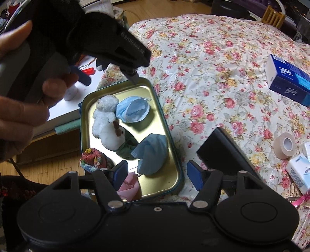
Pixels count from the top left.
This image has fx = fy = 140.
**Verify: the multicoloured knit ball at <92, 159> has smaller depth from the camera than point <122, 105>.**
yes

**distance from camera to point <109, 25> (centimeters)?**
approximately 8.8 centimetres

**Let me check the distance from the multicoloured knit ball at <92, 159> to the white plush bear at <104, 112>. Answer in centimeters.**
approximately 12.3 centimetres

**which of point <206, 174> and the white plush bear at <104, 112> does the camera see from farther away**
the white plush bear at <104, 112>

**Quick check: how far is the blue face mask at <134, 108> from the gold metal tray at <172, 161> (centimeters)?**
approximately 13.5 centimetres

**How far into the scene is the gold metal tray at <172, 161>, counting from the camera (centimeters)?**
approximately 28.4 centimetres

